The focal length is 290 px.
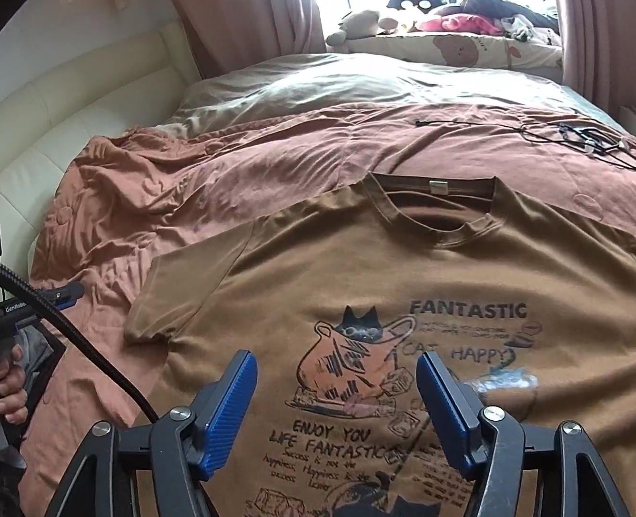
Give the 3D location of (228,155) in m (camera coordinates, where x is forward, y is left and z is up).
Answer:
(0.615, 0.194, 0.224)

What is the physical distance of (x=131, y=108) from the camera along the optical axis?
104.9 centimetres

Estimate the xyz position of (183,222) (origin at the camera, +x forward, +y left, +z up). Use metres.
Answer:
(0.521, 0.247, 0.070)

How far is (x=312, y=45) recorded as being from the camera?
1.20 meters

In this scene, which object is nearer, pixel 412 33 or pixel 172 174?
pixel 172 174

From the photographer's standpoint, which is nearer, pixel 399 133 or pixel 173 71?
pixel 399 133

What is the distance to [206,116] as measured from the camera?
2.824 ft

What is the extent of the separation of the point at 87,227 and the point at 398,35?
4.760ft

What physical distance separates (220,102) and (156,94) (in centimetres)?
53.0

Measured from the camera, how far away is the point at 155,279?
38.0cm

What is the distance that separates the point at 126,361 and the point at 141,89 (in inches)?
53.22

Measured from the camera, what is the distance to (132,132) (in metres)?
0.72

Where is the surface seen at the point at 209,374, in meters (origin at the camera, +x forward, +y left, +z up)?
(0.245, 0.098, -0.100)

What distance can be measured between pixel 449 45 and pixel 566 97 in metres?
0.64

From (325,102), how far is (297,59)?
0.53m

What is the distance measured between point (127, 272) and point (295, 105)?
2.067 feet

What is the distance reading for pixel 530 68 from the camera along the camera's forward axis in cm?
98.7

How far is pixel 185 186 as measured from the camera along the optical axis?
0.58 metres

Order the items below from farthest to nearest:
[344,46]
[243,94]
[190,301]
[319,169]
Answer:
[344,46] > [243,94] > [319,169] > [190,301]

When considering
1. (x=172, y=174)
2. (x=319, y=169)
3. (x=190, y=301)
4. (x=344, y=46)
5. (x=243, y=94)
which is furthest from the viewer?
(x=344, y=46)

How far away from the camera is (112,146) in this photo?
0.66 meters

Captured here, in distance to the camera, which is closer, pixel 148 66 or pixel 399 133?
pixel 399 133

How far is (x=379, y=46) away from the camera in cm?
118.8
